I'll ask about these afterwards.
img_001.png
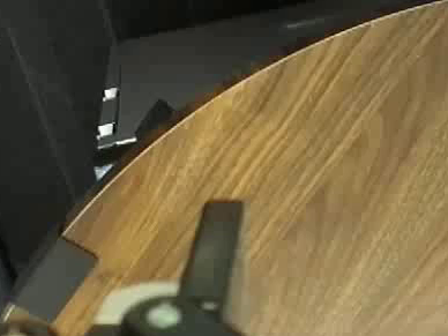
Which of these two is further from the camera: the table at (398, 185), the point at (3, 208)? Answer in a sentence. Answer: That's the point at (3, 208).
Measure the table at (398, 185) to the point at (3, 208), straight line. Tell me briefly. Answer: approx 118.3 centimetres
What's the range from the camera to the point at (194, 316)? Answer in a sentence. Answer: The point at (194, 316) sits about 11.6 centimetres away.
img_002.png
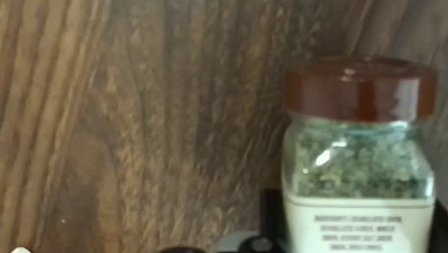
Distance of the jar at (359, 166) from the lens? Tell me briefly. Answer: Somewhere near 13.4 centimetres.
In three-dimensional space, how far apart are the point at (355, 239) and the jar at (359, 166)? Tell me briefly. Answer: Just about 2.1 centimetres.
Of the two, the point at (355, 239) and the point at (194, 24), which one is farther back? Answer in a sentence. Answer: That would be the point at (194, 24).
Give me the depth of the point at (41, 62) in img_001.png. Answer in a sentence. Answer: The point at (41, 62) in img_001.png sits about 148.8 centimetres away.
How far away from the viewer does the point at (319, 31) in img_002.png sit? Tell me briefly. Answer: About 17.7 centimetres.
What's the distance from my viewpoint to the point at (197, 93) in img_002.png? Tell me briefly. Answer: Depth: 18.4 centimetres.
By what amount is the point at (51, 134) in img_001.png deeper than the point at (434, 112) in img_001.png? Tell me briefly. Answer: by 104.9 centimetres
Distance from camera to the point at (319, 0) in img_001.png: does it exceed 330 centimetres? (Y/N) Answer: N
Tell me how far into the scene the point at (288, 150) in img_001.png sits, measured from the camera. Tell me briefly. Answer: 48.6 centimetres or so.
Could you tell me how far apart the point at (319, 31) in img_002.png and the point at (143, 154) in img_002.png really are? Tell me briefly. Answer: ~7.9 centimetres
